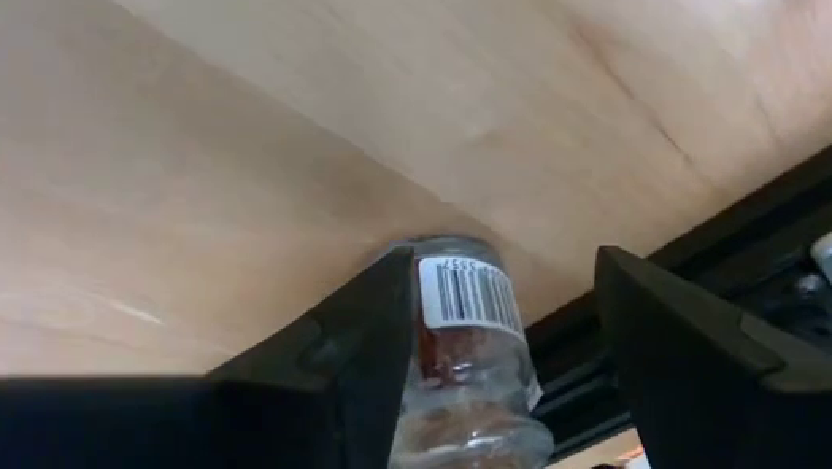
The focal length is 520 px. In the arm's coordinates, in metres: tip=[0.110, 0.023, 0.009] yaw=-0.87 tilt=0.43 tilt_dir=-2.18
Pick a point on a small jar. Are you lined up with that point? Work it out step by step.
Small jar: pixel (470, 428)
Spot straight below the gripper: (496, 197)
Offset right in the image ≈ -0.011 m
Offset up in the image ≈ -0.018 m
Image right, in the arm's axes = (cos(yaw), sin(yaw)) = (cos(-0.87), sin(-0.87)) = (0.645, -0.764)
Image up, in the arm's axes = (-sin(yaw), cos(yaw)) = (0.764, 0.645)
Move = offset right × image right + offset up × image up = -0.011 × (0.645, -0.764) + (-0.018) × (0.764, 0.645) = (-0.021, -0.003) m
Target = tip + move = (0.110, 0.023) + (-0.021, -0.003) = (0.089, 0.020) m
Length of the move = √((-0.021)² + (-0.003)²) = 0.021 m
Lined up (within 0.02 m)? 0.021 ≥ 0.02, so no
